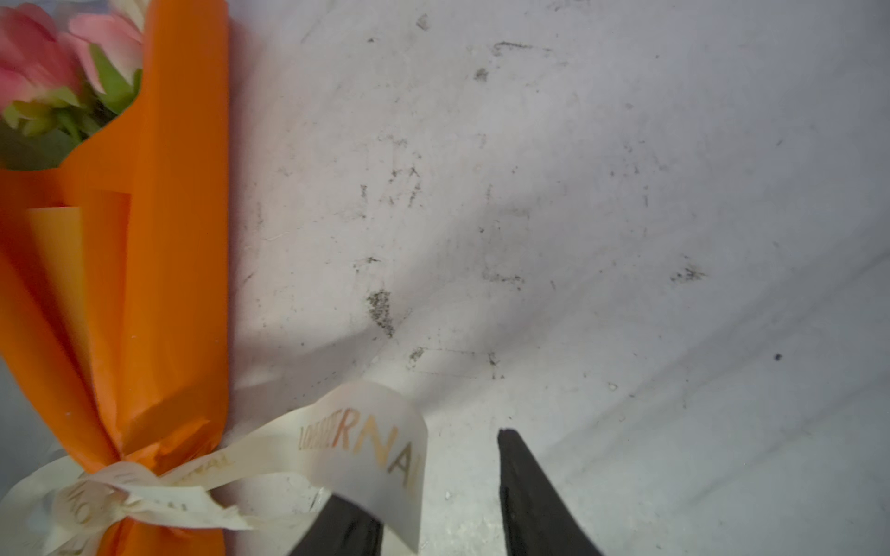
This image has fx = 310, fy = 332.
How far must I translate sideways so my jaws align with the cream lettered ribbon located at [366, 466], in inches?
0.7 inches left
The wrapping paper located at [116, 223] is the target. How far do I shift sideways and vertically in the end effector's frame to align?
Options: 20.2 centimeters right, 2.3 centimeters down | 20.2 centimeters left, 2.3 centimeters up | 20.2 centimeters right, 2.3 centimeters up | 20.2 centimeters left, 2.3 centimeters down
20.2 centimeters left, 2.3 centimeters up
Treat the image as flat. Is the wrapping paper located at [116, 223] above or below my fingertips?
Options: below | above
above
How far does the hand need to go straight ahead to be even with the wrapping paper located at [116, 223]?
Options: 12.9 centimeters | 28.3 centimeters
12.9 centimeters
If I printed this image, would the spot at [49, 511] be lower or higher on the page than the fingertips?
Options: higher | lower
lower
